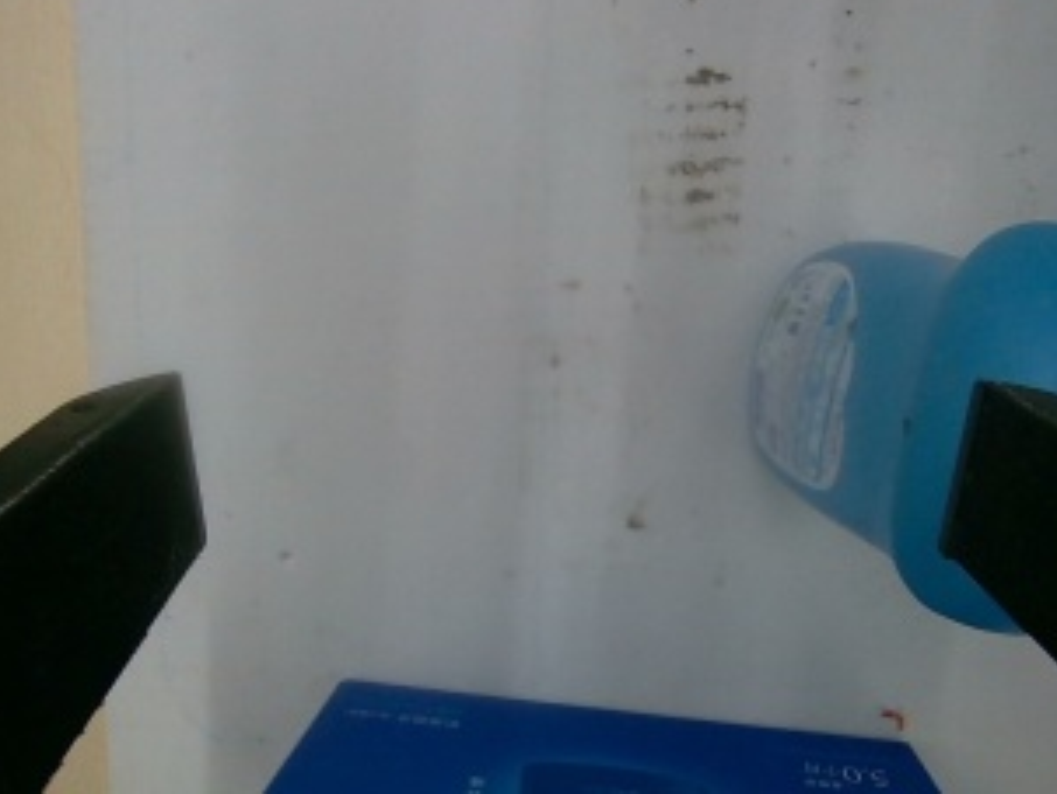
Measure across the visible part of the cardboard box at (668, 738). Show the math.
Actual span: about 23.9 cm
Edges: (302, 738), (880, 738)
Span in the image = 880 - 302 = 578 px
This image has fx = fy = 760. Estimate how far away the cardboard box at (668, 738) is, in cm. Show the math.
Distance = focal length * actual span / span in the image = 760 * 23.9 / 578 = 31.4 cm
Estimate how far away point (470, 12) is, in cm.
30.2
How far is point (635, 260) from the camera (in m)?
0.30
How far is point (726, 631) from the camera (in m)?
0.32
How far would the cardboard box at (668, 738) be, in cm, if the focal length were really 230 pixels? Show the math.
Distance = focal length * actual span / span in the image = 230 * 23.9 / 578 = 9.5 cm
